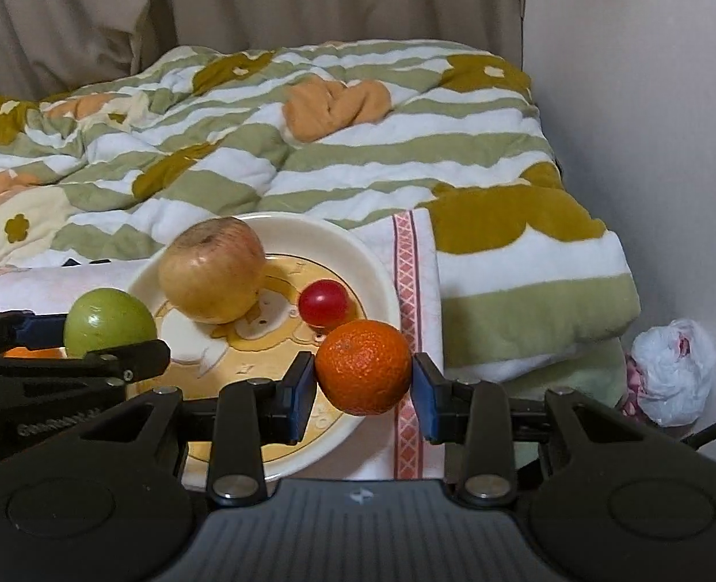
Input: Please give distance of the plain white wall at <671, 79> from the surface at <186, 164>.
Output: 83.6 cm
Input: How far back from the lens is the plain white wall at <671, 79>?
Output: 46.6 cm
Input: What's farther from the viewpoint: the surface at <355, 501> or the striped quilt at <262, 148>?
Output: the striped quilt at <262, 148>
